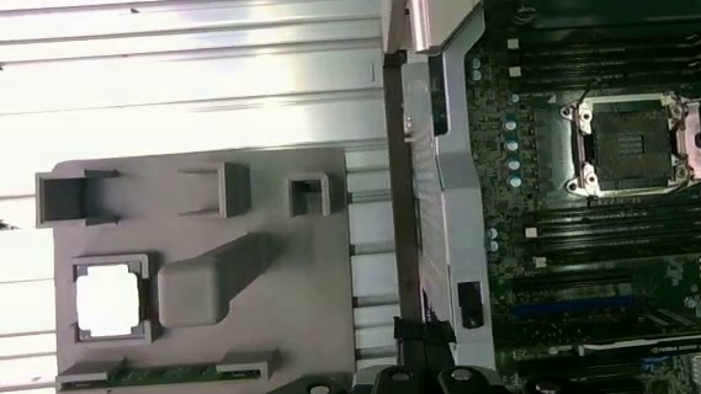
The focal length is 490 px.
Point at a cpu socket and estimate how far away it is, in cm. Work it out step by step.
Pixel: (625, 154)
Edges: (573, 149), (675, 142)
Size in pixels = √((675 − 573)² + (149 − 142)²) = 102 px
Physical size ≈ 7.9 cm
Distance = focal length × physical size / size in pixels = 490 × 7.9 / 102 = 38.0 cm
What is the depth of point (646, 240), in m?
0.361
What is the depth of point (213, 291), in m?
0.226
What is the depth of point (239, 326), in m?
0.361
